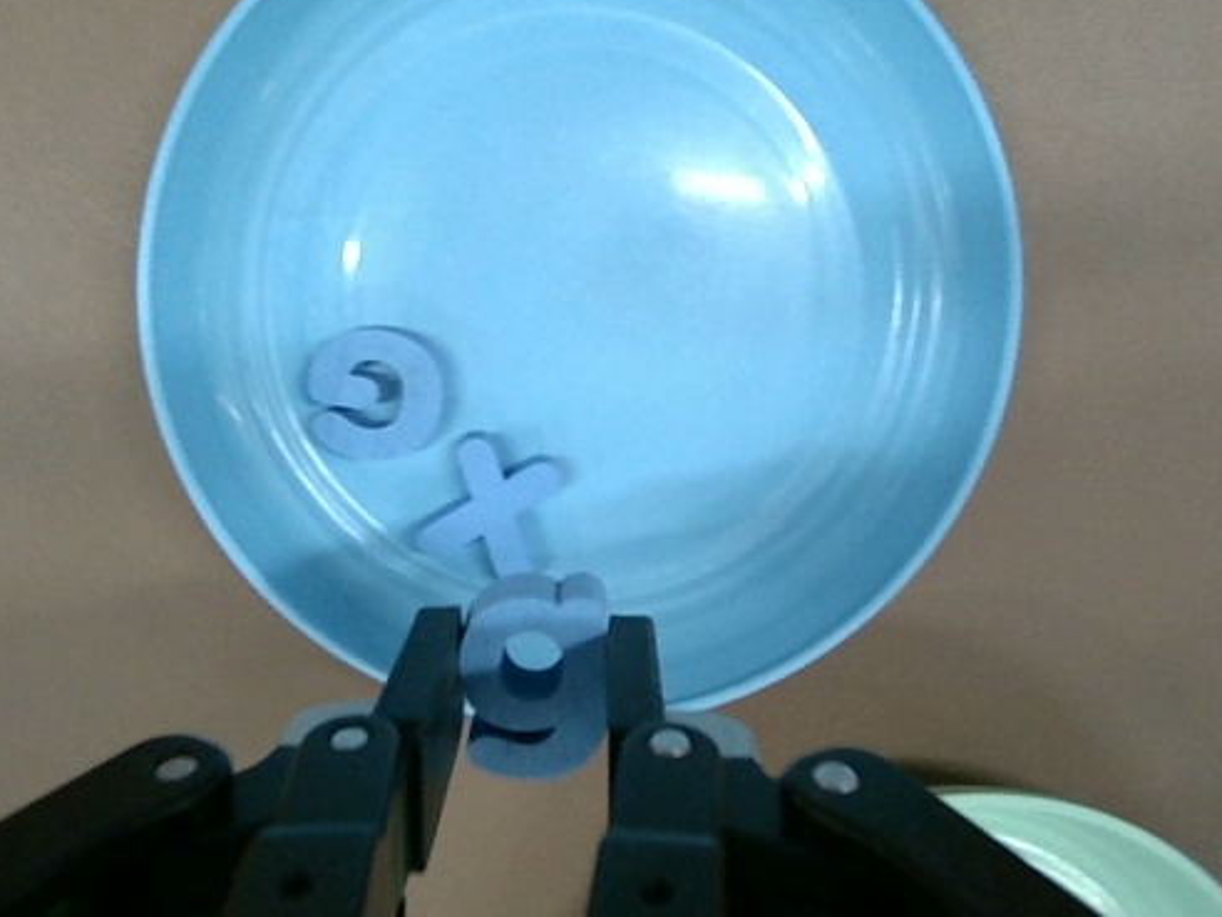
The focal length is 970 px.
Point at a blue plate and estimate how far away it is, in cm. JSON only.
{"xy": [885, 123], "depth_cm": 22.9}
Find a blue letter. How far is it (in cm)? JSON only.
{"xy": [532, 667], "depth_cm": 14.7}
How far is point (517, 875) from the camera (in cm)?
25.0
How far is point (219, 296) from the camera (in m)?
0.22
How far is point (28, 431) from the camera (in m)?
0.23
